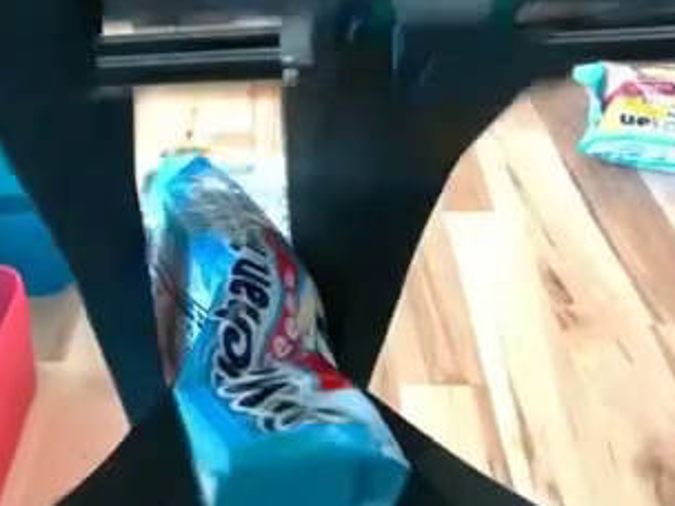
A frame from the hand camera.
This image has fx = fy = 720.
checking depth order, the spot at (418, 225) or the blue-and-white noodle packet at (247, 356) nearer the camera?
The blue-and-white noodle packet at (247, 356).
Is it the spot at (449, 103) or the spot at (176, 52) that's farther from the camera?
The spot at (176, 52).
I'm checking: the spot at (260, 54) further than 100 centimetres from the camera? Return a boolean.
False
